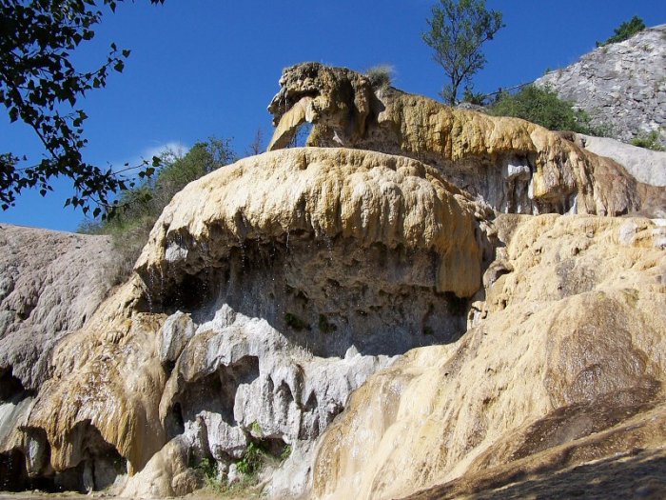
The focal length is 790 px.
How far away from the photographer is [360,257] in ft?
47.1

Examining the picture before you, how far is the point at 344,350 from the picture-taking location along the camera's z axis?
15.3m

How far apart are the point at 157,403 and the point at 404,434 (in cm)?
658

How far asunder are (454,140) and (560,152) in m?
2.73

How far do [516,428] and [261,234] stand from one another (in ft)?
22.8

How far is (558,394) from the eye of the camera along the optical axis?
912 centimetres

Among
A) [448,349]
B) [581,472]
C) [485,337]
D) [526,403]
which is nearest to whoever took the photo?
[581,472]

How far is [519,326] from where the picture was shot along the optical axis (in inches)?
431

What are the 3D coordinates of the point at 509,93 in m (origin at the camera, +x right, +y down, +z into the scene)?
(8.53, -7.54, 38.00)

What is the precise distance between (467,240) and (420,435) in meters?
5.38

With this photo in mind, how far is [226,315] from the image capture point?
15977 mm

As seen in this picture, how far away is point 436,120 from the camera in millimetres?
19828

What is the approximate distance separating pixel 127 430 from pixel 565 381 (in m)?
9.38

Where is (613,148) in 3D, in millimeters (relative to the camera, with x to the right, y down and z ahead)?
(7864, -2857, 22078)

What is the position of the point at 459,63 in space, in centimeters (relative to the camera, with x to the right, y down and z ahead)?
(592, -876, 3697)

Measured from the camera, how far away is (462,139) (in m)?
19.7

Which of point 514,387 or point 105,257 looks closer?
point 514,387

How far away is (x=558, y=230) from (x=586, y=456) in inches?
347

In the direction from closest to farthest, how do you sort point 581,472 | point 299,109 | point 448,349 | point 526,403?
point 581,472 < point 526,403 < point 448,349 < point 299,109

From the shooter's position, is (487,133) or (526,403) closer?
(526,403)

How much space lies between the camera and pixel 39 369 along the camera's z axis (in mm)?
19453

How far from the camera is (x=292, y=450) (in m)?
14.6

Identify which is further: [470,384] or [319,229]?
[319,229]
